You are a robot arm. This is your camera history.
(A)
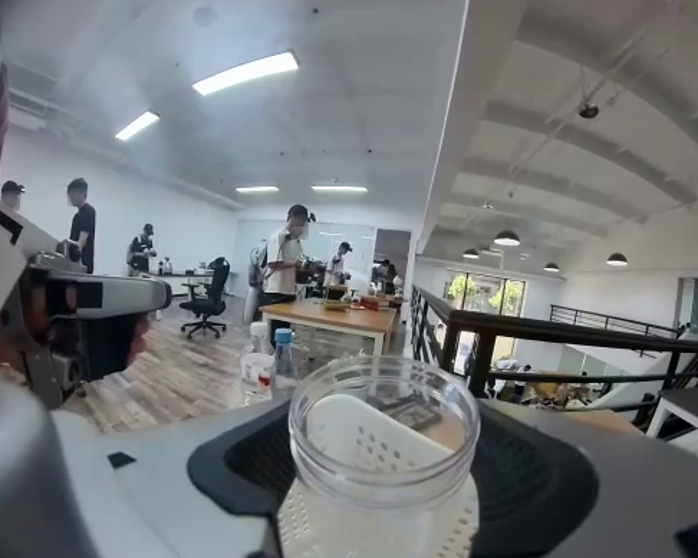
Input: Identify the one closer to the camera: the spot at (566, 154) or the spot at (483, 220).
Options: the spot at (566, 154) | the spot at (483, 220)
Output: the spot at (566, 154)
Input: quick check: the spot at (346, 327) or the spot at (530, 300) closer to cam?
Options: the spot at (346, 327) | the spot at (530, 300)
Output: the spot at (346, 327)
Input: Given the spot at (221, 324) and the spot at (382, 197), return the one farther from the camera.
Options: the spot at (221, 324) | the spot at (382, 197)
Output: the spot at (382, 197)
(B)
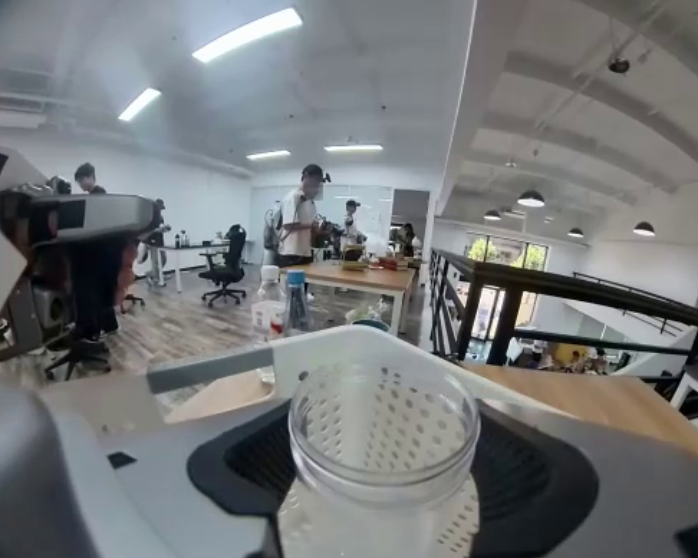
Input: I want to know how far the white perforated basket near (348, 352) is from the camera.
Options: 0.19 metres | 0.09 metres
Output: 0.19 metres
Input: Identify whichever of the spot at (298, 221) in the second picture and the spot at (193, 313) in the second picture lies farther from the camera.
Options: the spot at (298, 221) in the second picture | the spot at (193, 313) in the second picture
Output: the spot at (193, 313) in the second picture
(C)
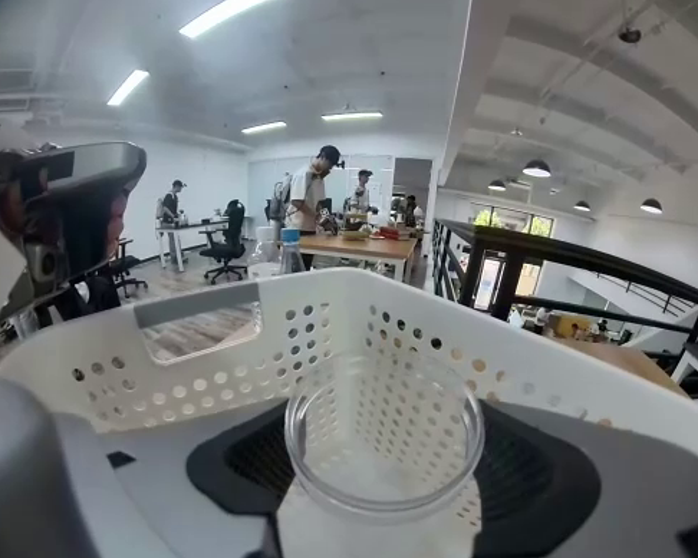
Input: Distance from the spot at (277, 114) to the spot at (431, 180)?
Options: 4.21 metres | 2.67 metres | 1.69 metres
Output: 4.21 metres
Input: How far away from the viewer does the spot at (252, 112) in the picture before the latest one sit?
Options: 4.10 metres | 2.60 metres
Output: 4.10 metres
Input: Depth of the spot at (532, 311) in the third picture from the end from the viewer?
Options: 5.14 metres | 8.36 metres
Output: 5.14 metres
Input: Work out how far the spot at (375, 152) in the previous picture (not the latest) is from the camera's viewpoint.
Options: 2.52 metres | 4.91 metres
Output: 4.91 metres
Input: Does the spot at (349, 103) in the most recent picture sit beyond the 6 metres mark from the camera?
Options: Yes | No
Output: No
